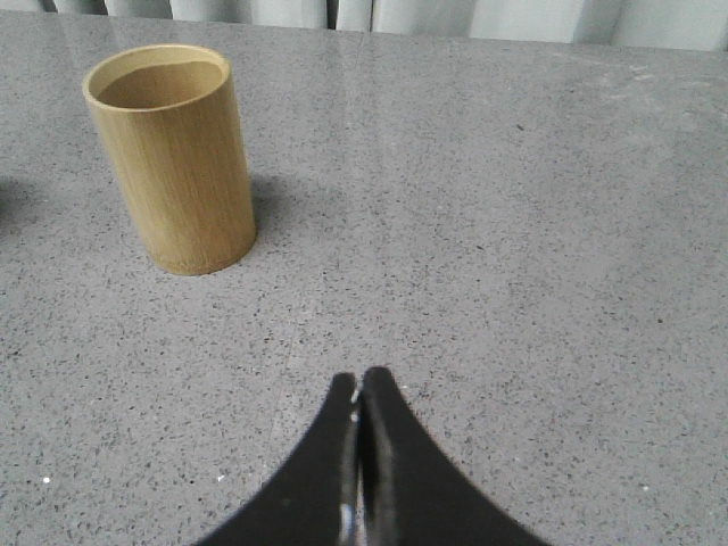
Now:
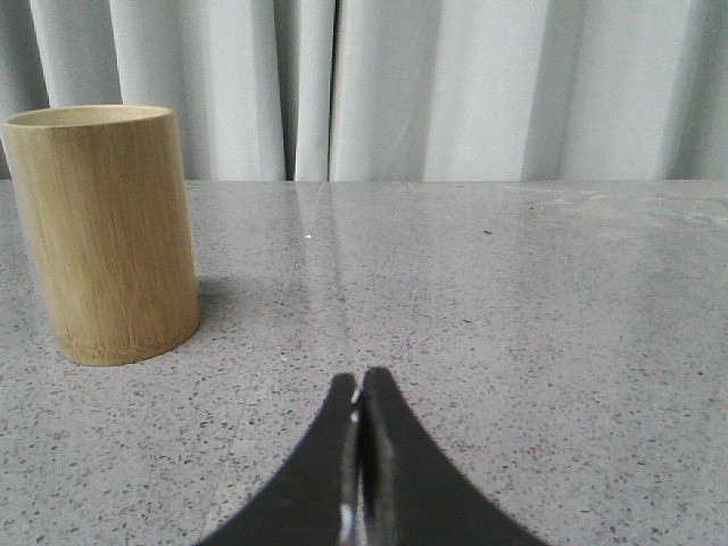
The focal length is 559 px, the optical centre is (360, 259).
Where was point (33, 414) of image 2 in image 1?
[141, 320]
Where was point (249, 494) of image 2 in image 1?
[301, 404]
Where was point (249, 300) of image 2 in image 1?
[296, 208]
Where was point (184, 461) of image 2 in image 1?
[255, 372]
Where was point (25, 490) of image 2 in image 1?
[149, 389]
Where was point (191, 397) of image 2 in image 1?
[256, 313]
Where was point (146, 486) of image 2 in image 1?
[231, 391]
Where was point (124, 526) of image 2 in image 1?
[220, 422]
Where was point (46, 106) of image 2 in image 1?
out of view
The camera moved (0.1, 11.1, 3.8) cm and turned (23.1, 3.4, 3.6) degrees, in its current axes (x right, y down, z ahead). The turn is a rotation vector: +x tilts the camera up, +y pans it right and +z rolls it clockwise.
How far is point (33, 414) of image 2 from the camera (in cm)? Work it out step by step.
Same point in image 1: (141, 320)
Lens distortion: small
Without the rotation = (141, 320) rotated by (-23.1, -3.4, -3.6) degrees = (78, 597)
Parallax in y = 597 - 414 = 183 px
Pixels from centre = 597 - 259 = 338 px
Depth = (focal length · move down - pixels from centre · move ahead) / parallax = (559 · 11.1 - 338 · 3.8) / 183 = (6204.9 - 1284.4) / 183 = 4920.5 / 183 = 26.9 cm
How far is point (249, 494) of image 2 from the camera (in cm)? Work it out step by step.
Same point in image 1: (301, 404)
Lens distortion: small
Without the rotation = (301, 404) rotated by (-23.1, -3.4, -3.6) degrees = (269, 699)
Parallax in y = 699 - 494 = 205 px
Pixels from centre = 699 - 259 = 440 px
Depth = (focal length · move down - pixels from centre · move ahead) / parallax = (559 · 11.1 - 440 · 3.8) / 205 = (6204.9 - 1672) / 205 = 4532.9 / 205 = 22.1 cm
